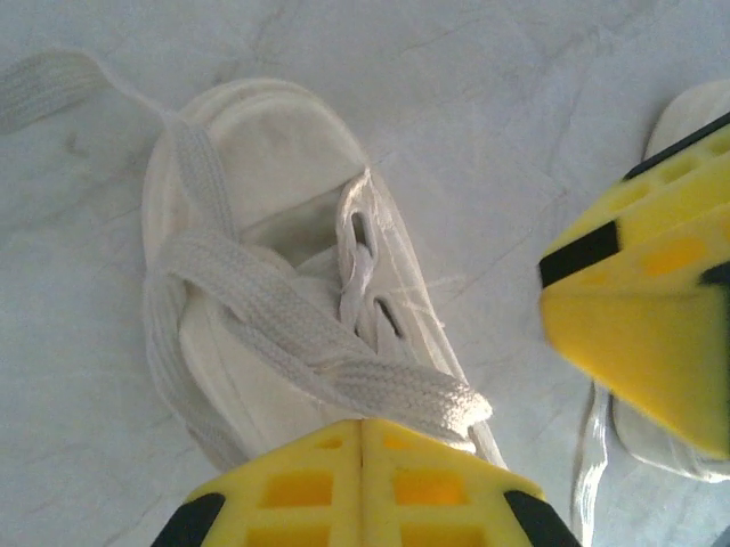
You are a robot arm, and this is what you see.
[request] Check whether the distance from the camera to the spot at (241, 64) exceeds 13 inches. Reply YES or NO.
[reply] NO
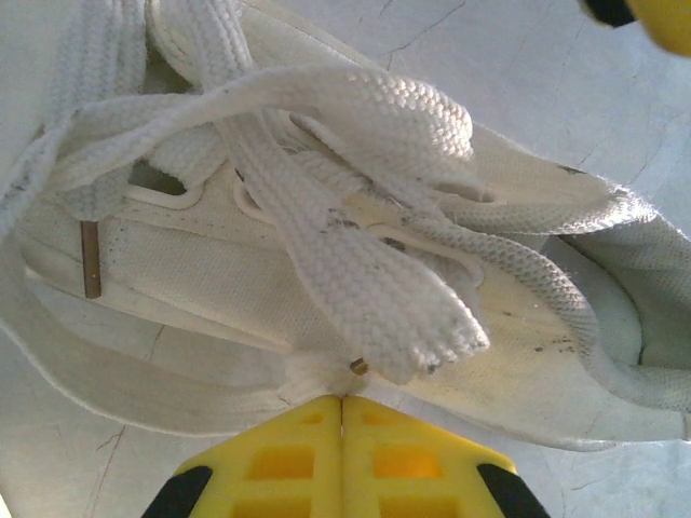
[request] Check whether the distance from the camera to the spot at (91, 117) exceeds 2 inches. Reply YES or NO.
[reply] YES
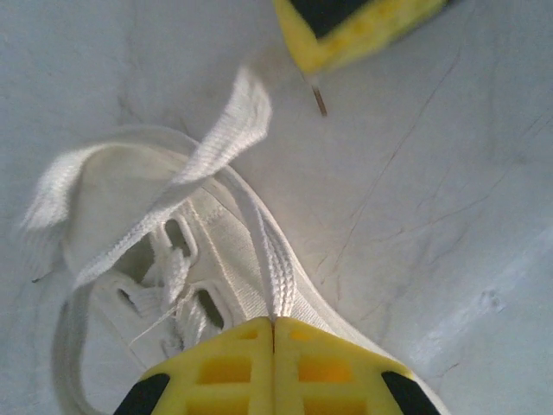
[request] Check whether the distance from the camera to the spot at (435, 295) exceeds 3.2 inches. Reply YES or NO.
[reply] YES
